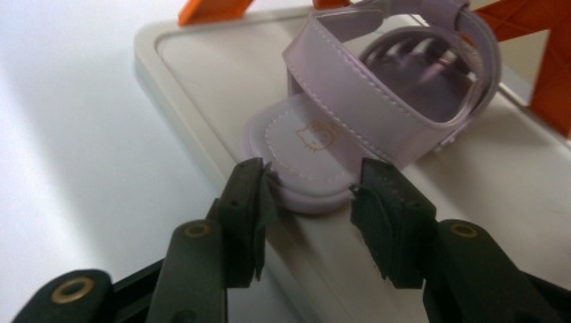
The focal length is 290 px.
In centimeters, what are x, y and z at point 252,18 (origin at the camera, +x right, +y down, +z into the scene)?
(-2.1, -9.0, 18.4)

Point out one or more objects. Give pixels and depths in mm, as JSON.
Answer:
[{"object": "lilac sandal", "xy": [377, 101], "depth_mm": 82}]

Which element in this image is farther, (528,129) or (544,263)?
(528,129)

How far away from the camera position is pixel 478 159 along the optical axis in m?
0.182

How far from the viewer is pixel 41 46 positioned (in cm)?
14.0

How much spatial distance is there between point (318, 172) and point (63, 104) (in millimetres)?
115

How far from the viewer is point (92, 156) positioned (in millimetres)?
118

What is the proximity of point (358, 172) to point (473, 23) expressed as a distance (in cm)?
8.6

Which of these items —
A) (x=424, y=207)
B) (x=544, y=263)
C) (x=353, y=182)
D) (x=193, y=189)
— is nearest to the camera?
(x=424, y=207)

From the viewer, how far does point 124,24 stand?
0.165 meters

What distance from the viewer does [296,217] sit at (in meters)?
0.111

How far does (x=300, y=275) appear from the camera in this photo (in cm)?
10.6

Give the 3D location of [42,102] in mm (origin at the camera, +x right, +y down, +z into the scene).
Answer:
(-104, -25, 124)

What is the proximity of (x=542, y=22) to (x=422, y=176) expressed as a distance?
0.166 m

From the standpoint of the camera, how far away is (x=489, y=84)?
0.122 meters

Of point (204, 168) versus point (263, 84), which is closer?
point (204, 168)

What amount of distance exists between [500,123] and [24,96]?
285 mm

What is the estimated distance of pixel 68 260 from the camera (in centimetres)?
9.6
